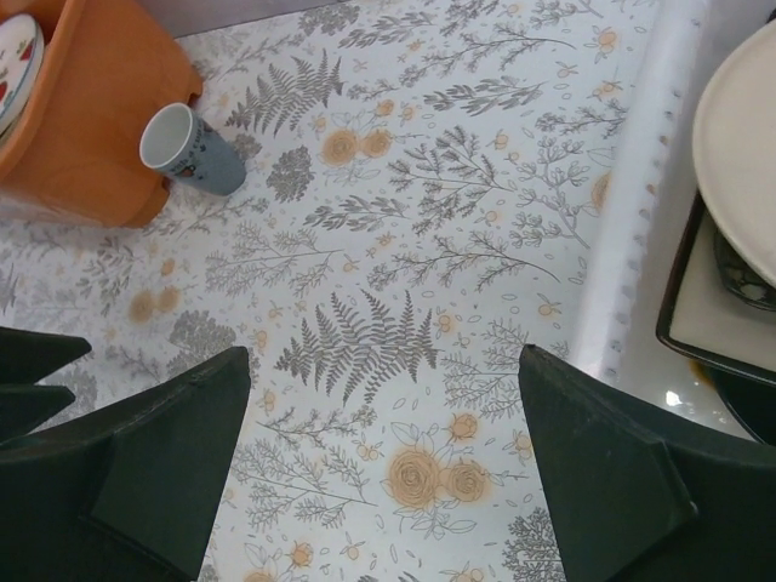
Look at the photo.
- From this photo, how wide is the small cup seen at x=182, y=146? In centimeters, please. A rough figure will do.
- 6 cm
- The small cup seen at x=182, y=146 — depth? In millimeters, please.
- 434 mm
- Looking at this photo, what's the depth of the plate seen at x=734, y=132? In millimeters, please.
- 232 mm
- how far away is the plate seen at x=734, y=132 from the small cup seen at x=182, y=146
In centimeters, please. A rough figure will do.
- 42 cm
